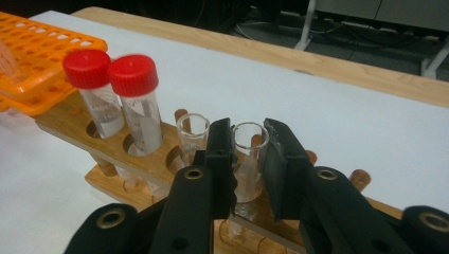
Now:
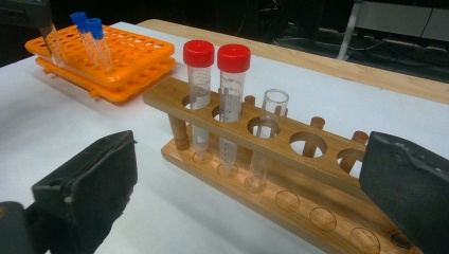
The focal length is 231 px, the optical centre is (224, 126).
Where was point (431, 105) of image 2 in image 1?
[384, 98]
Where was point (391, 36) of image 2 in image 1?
[348, 19]
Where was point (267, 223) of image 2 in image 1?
out of view
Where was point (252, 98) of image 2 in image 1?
[184, 113]
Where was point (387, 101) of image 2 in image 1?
[342, 95]
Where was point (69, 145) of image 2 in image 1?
out of view
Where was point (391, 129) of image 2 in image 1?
[346, 128]
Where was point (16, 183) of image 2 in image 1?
out of view
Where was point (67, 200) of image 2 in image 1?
out of view
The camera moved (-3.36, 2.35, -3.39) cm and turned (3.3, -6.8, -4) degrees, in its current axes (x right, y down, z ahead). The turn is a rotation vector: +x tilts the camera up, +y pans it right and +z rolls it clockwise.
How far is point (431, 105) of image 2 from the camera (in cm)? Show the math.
Match in image 1: (384, 98)
Lens distortion: small
With the camera's turn undone = (384, 98) rotated by (-3.3, 6.8, 4) degrees = (429, 123)
Parallax in y = 123 − 105 = 18 px
Pixels from centre = 123 − 126 = -3 px
Depth = (focal length × move down − pixels from centre × move ahead) ÷ parallax = (231 × 2.35 − (-3) × (-3.39)) ÷ 18 = (542.85 − 10.17) ÷ 18 = 532.68 ÷ 18 = 29.6 cm
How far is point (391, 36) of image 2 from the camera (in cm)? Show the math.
Match in image 1: (348, 19)
Lens distortion: small
With the camera's turn undone = (348, 19) rotated by (-3.3, 6.8, 4) degrees = (390, 38)
Parallax in y = 38 − 36 = 2 px, too small to triangulate
Depth ≈ 173.1 cm
